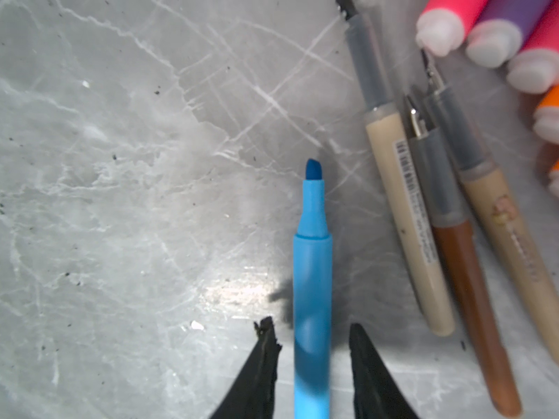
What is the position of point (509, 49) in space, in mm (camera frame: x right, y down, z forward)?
(70, -45, 62)

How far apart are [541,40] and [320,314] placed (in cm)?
10.5

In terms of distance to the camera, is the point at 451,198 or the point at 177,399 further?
the point at 177,399

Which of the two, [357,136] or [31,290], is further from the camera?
[31,290]

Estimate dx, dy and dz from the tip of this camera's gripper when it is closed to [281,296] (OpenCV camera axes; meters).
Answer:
(-0.011, -0.013, 0.010)

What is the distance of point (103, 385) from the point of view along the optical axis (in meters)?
0.136

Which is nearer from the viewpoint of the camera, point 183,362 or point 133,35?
point 133,35

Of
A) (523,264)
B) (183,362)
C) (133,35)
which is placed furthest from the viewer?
(183,362)

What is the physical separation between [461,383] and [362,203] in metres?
0.087

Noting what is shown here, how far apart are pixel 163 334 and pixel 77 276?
4.9cm

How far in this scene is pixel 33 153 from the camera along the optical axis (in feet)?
0.390

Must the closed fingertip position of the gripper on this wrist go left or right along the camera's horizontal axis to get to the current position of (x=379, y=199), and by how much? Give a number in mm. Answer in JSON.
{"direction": "right", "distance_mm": 28}

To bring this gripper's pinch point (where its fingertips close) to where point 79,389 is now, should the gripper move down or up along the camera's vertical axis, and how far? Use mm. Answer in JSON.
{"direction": "down", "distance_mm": 40}

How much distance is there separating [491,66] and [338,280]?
90mm

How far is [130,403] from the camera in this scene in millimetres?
135

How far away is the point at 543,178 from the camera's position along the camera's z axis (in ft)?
0.247

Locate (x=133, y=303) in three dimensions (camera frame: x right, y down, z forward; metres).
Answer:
(-0.069, 0.042, 0.123)

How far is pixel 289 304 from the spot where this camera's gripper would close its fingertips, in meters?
0.015

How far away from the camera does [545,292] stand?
0.242 ft

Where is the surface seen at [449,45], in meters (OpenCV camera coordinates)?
(0.054, -0.049, 0.067)

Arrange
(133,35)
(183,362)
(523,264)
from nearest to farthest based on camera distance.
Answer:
(523,264)
(133,35)
(183,362)

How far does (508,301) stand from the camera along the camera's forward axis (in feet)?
0.282

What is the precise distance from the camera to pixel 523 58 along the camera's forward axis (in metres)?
0.062

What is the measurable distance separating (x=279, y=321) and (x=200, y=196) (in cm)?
6.3

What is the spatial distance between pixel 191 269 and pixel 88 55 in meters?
0.093

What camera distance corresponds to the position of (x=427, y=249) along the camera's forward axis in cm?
8.0

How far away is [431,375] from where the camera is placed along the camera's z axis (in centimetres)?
9.7
